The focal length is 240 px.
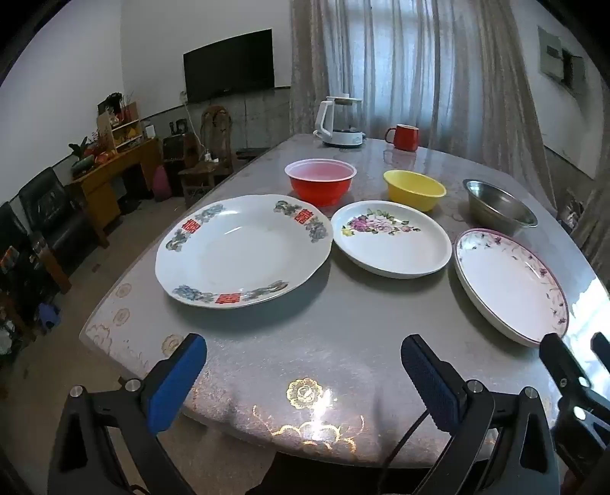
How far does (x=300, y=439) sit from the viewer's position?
132mm

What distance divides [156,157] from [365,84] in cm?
242.8

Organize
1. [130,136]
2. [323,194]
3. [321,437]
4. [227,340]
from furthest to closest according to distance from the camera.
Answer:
1. [130,136]
2. [323,194]
3. [227,340]
4. [321,437]

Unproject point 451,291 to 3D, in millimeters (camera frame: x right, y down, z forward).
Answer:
(166, 30, 225)

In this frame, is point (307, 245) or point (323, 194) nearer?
point (307, 245)

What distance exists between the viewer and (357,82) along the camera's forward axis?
1390mm

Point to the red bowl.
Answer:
[321,180]

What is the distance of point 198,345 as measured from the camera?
97mm

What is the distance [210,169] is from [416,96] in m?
1.866

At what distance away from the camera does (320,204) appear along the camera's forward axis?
1.183 ft

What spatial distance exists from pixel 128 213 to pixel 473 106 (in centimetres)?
365.5

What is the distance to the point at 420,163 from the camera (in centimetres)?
58.5

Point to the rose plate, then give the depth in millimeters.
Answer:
[391,237], 293 millimeters

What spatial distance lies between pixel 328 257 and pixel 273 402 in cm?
17.2

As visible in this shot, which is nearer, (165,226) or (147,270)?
(147,270)

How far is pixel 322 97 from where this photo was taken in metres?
1.568

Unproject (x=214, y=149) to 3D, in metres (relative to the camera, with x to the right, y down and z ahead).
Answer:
(-0.910, -1.178, 2.048)

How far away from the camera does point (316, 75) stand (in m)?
1.432

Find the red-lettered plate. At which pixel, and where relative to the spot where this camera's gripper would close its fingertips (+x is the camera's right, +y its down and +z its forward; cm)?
(244, 249), offset (-7.3, -5.4, 14.9)

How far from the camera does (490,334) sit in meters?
0.179
